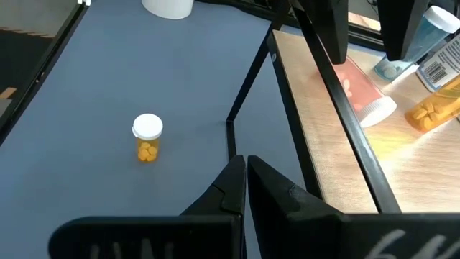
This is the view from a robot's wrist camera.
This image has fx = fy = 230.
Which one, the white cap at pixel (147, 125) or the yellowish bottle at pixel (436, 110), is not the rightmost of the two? the white cap
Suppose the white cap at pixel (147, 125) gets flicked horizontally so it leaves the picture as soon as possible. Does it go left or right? left
